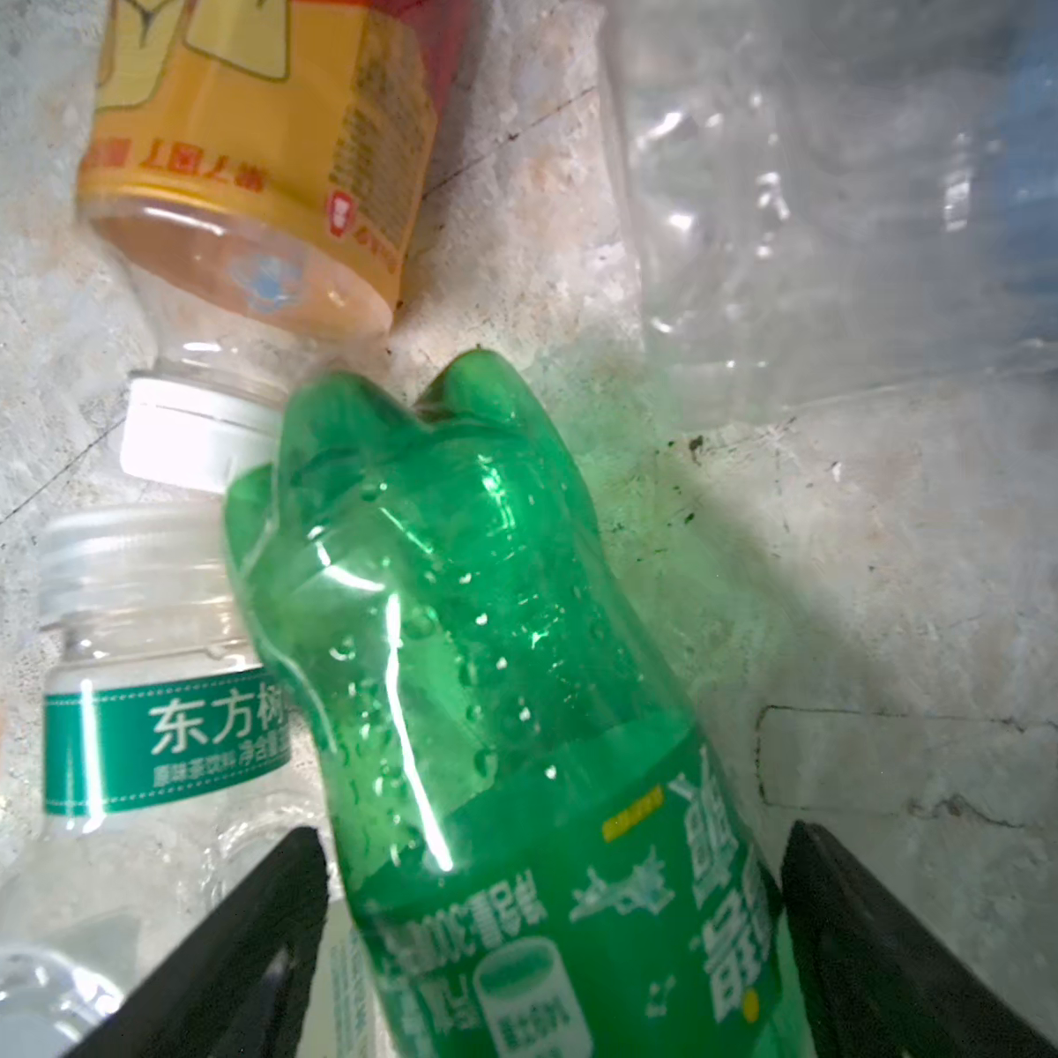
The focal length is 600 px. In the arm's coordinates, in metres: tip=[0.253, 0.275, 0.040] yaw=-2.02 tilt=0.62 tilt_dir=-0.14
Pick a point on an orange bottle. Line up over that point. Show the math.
Orange bottle: at (269, 166)
Spot straight below the gripper: (544, 860)
Offset right in the picture ≈ -0.042 m
Offset up in the picture ≈ 0.105 m
Picture right, in the arm's axes = (cos(yaw), sin(yaw)) = (cos(-2.02), sin(-2.02)) = (-0.434, -0.901)
Picture up, in the arm's axes = (-sin(yaw), cos(yaw)) = (0.901, -0.434)
Move = offset right × picture right + offset up × picture up = -0.042 × (-0.434, -0.901) + 0.105 × (0.901, -0.434) = (0.113, -0.008) m
Goal = tip + move = (0.253, 0.275) + (0.113, -0.008) = (0.366, 0.267) m
Distance to move = √(0.113² + (-0.008)²) = 0.113 m
Lined up before the move (within 0.02 m)? 0.113 ≥ 0.02, so no
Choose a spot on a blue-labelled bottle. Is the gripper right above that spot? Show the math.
Blue-labelled bottle: at (1055, 183)
Spot straight below the gripper: (544, 860)
Offset right in the picture ≈ 0.067 m
Offset up in the picture ≈ 0.083 m
Picture right, in the arm's axes = (cos(yaw), sin(yaw)) = (cos(-2.02), sin(-2.02)) = (-0.434, -0.901)
Picture up, in the arm's axes = (-sin(yaw), cos(yaw)) = (0.901, -0.434)
Move = offset right × picture right + offset up × picture up = 0.067 × (-0.434, -0.901) + 0.083 × (0.901, -0.434) = (0.046, -0.096) m
Goal = tip + move = (0.253, 0.275) + (0.046, -0.096) = (0.299, 0.179) m
Distance to move = √(0.046² + (-0.096)²) = 0.106 m
Lined up (within 0.02 m)? 0.106 ≥ 0.02, so no
